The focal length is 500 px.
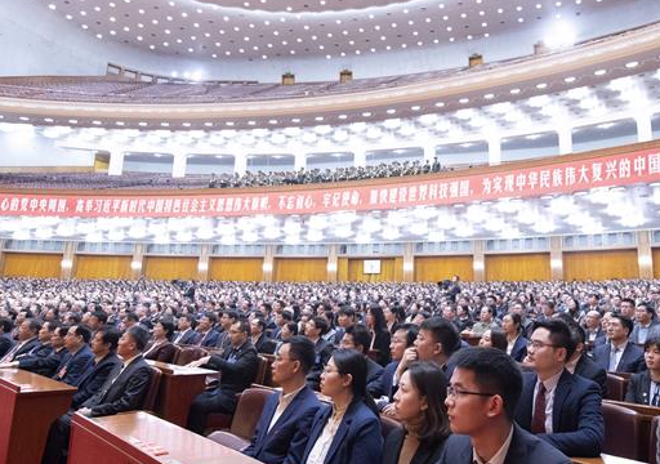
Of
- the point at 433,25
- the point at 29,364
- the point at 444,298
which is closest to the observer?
the point at 29,364

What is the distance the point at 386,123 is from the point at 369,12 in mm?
5647

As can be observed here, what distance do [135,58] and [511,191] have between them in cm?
2303

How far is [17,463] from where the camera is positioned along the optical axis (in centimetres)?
330

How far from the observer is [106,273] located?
2253 cm

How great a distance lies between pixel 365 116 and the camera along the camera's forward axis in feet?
60.2

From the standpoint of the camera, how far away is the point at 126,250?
22532 mm

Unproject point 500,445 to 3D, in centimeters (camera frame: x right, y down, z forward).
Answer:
(46, 56, 136)

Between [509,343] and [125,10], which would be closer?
[509,343]

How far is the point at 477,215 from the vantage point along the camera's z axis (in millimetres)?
15634

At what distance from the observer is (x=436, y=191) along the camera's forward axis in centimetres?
1263

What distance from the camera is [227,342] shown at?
598cm

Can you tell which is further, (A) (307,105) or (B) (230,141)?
(B) (230,141)

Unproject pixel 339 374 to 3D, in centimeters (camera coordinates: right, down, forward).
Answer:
(4, 58, 212)

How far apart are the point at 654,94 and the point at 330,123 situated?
432 inches

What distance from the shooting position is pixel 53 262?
22568mm

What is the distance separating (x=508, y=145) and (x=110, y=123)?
16121 mm

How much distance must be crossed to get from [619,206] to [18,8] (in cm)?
2551

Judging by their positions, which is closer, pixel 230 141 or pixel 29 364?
pixel 29 364

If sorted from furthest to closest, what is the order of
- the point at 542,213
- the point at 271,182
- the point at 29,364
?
1. the point at 271,182
2. the point at 542,213
3. the point at 29,364

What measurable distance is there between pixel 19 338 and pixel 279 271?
15.4 meters

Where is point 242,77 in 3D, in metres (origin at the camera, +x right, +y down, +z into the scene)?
(-4.68, -8.43, 27.06)

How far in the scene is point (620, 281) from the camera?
567 inches
